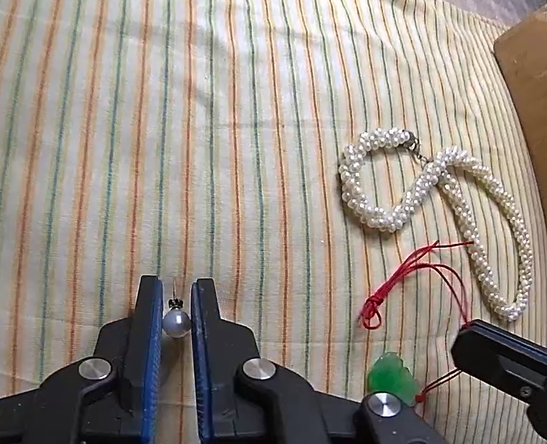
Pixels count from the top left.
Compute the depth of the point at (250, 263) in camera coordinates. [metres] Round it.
It's roughly 0.15 m from the lens.

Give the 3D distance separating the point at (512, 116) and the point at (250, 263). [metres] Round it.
Straight line: 0.23 m.

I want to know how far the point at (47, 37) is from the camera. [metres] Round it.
Looks like 0.13 m.

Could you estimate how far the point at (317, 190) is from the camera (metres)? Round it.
About 0.16 m.

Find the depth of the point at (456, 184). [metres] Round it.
About 0.20 m from the camera.

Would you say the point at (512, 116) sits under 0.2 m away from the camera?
No.

